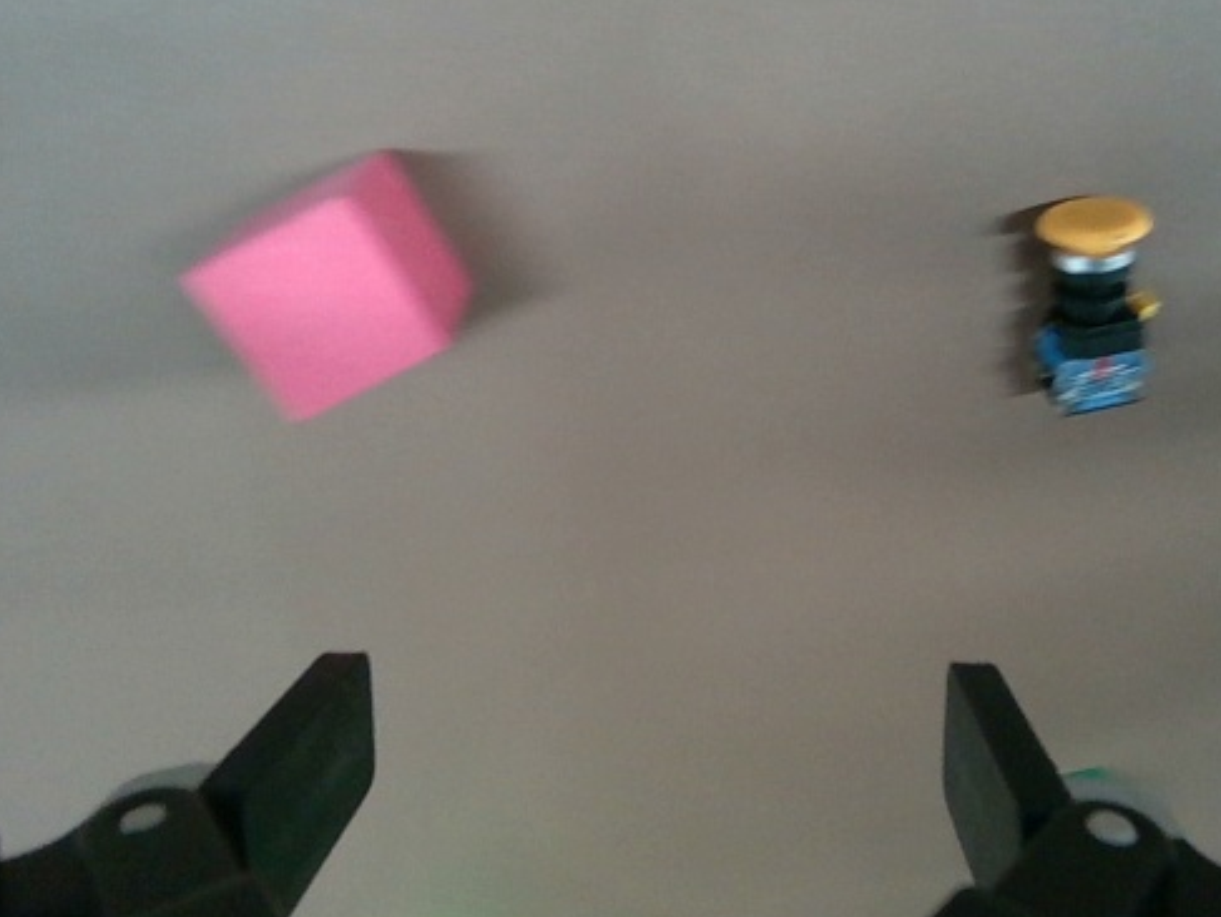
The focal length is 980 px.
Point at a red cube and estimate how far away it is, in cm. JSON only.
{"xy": [330, 285], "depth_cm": 30.5}
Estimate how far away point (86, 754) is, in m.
0.451
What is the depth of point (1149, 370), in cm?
41.7
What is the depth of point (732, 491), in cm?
42.2
